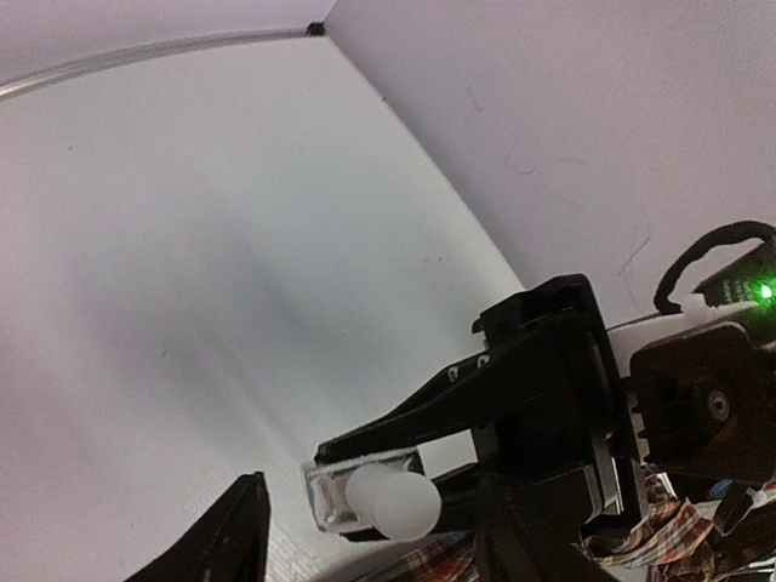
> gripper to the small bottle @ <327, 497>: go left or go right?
Left
